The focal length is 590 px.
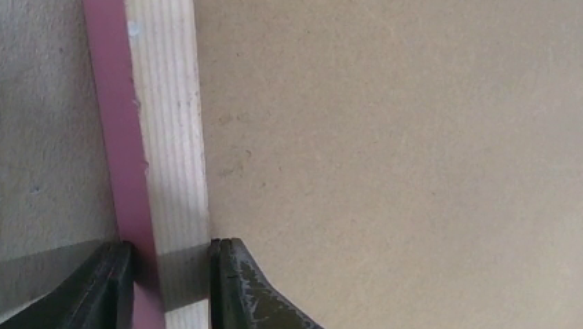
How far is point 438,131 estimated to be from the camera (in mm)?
222

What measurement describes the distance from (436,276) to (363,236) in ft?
0.205

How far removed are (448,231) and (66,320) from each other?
0.192m

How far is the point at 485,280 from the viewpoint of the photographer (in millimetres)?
293

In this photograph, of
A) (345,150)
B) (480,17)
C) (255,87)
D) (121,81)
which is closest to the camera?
(121,81)

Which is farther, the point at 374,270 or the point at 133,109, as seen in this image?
the point at 374,270

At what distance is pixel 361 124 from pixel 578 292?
0.263 metres

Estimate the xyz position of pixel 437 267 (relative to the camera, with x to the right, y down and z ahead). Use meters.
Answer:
(0.059, 0.043, 0.259)

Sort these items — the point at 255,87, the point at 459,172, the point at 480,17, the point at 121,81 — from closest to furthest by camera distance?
1. the point at 121,81
2. the point at 255,87
3. the point at 480,17
4. the point at 459,172

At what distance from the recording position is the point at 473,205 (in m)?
0.259

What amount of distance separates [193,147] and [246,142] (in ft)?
0.089

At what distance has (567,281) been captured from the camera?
0.366 meters

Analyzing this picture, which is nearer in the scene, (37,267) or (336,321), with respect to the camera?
(37,267)

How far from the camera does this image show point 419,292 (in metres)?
0.256

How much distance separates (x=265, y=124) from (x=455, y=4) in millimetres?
83

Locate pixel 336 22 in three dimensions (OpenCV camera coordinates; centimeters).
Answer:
(1.2, -4.0, 16.8)

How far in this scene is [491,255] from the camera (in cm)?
28.8

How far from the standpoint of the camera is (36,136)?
12.1 centimetres

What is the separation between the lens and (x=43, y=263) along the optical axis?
0.134 metres

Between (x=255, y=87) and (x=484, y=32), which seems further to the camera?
(x=484, y=32)

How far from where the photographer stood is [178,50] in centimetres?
12.3

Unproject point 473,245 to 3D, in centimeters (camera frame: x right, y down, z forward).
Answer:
(7.7, 3.5, 27.2)

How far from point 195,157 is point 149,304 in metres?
0.044
